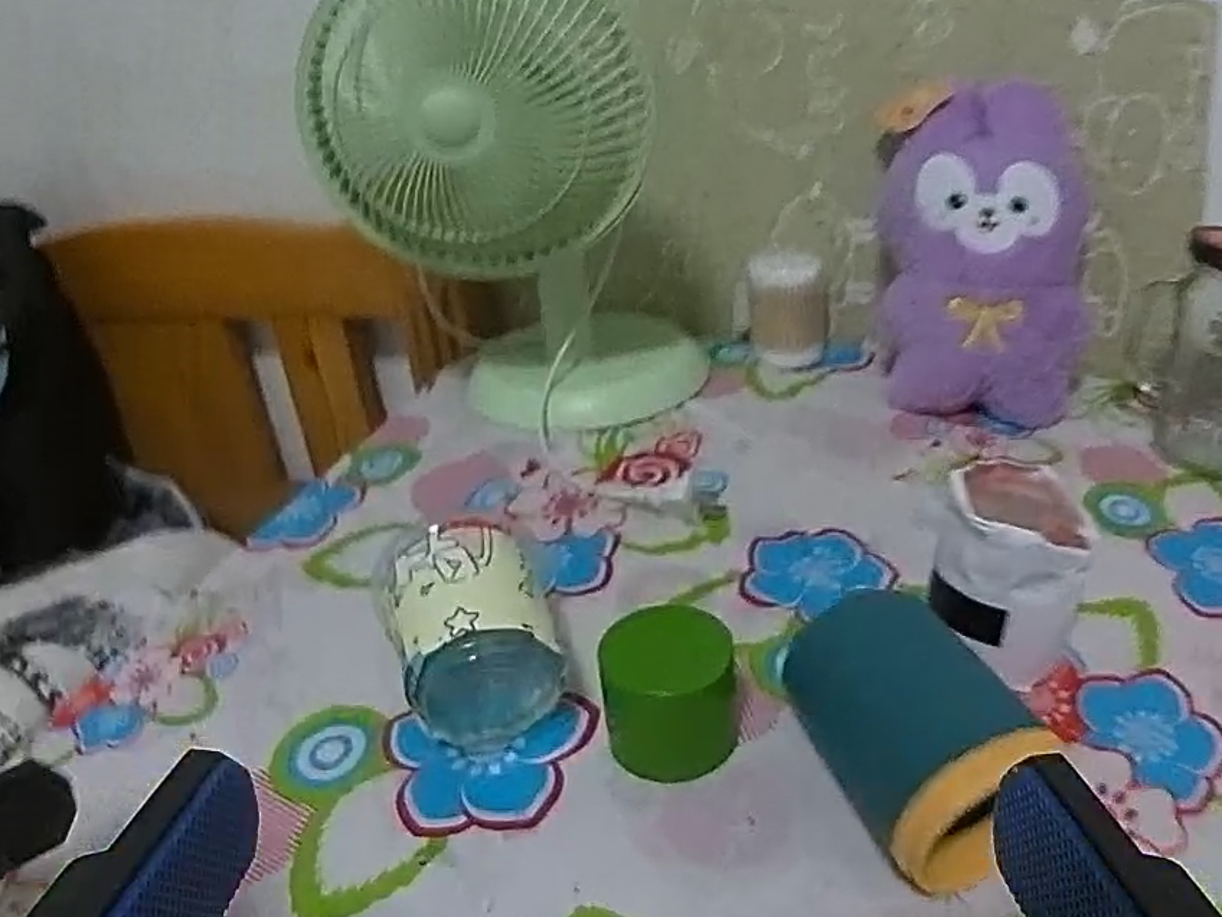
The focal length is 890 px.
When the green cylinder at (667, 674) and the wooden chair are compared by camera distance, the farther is the wooden chair.
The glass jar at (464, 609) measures 58 millimeters across.
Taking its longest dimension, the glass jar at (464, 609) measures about 92 millimeters.
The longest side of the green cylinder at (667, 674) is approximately 66 millimeters.
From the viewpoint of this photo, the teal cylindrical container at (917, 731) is 260 millimeters away.
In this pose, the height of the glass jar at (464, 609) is 69 millimeters.
